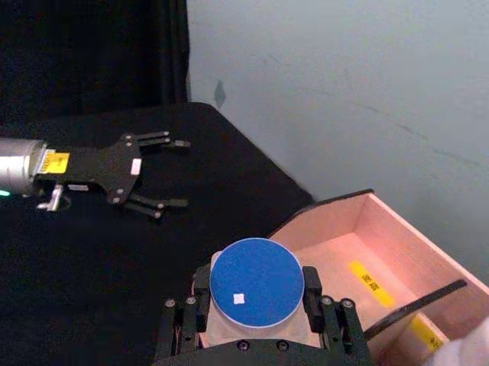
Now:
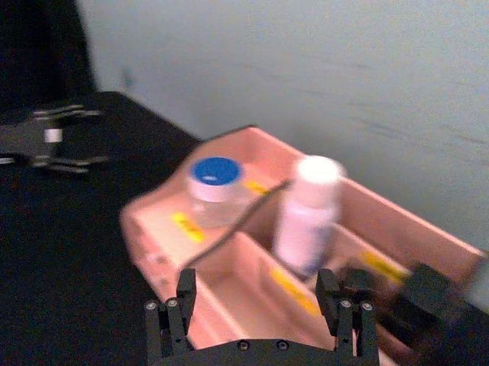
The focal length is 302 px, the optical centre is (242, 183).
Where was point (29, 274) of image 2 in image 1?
[84, 313]
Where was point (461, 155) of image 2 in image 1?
out of view
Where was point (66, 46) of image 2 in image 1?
[168, 54]
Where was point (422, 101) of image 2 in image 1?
out of view
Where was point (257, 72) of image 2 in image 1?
[382, 118]
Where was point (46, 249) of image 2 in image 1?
[106, 284]
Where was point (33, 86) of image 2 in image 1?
[131, 89]
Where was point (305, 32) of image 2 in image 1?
[476, 79]
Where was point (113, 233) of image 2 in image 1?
[178, 280]
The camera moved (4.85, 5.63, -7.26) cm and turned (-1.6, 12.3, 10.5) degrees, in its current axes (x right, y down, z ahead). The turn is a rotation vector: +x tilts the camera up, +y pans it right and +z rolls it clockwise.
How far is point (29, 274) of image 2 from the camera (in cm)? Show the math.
In image 1: (84, 313)
Lens distortion: small
Without the rotation = (84, 313) rotated by (1.6, -12.3, -10.5) degrees = (24, 357)
Shift in y = 357 - 274 = 83 px
Pixels from centre = 357 - 183 = 174 px
Depth = (focal length · move down - pixels from centre · move ahead) / shift = (302 · 5.63 - 174 · (-7.26)) / 83 = (1700.26 - (-1263.24)) / 83 = 2963.5 / 83 = 35.7 cm
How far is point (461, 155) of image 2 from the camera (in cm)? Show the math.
In image 1: out of view, so can't triangulate
Estimated depth ≈ 30.1 cm
